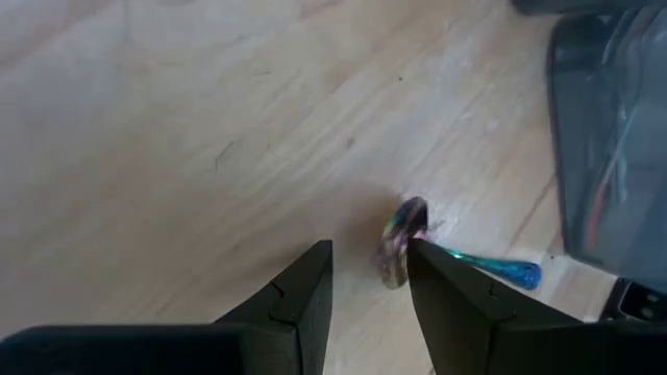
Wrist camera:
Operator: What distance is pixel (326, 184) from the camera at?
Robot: Somewhere near 10.7 cm.
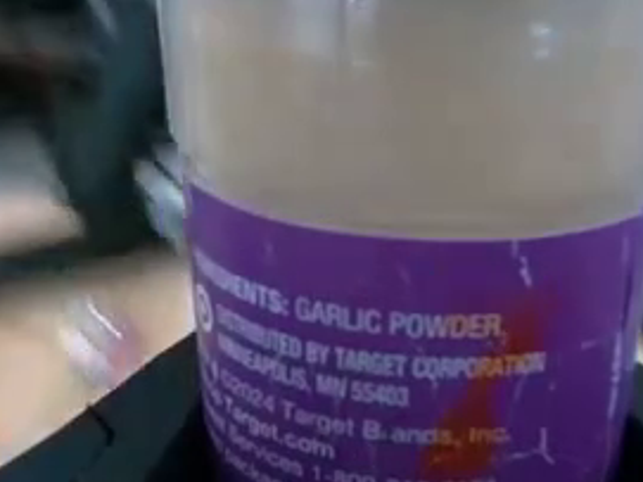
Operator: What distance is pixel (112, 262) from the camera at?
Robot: Somewhere near 70.4 cm.
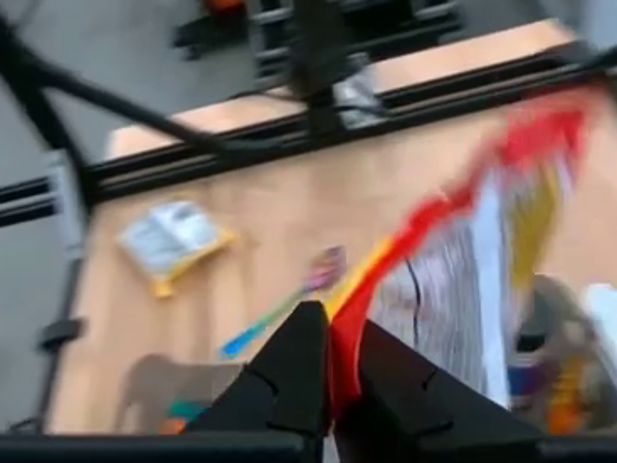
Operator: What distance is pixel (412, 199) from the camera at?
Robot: Somewhere near 68.7 cm.
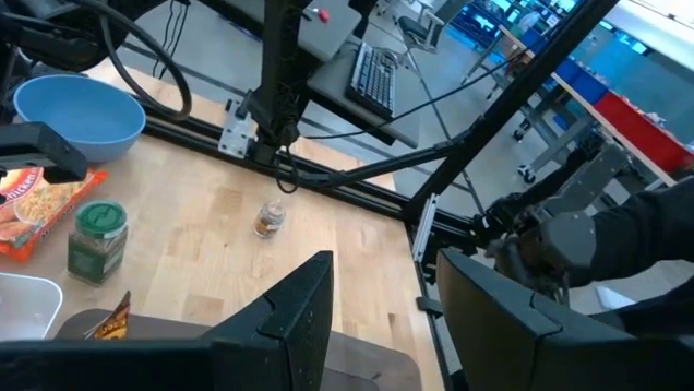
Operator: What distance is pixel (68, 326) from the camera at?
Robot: Somewhere near 31.3 cm.
